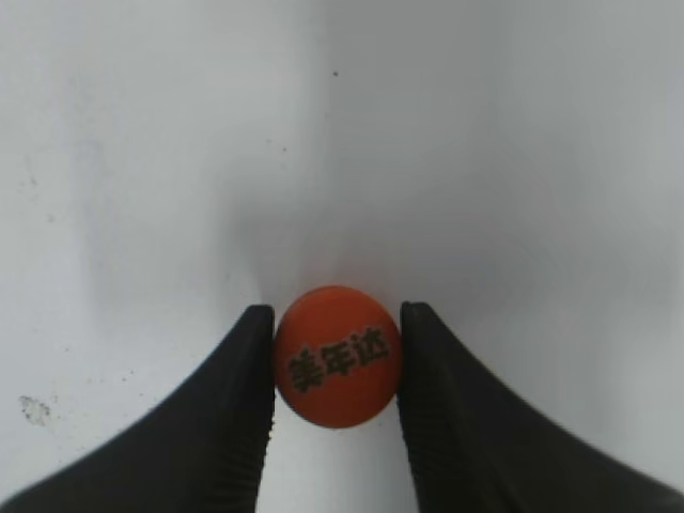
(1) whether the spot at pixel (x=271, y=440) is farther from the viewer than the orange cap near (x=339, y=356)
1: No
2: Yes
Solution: 2
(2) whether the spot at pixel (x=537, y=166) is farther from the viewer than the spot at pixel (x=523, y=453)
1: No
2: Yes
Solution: 2
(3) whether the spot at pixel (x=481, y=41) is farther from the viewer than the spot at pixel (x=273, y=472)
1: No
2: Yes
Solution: 1
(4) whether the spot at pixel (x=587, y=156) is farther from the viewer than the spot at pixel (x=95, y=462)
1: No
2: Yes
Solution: 2
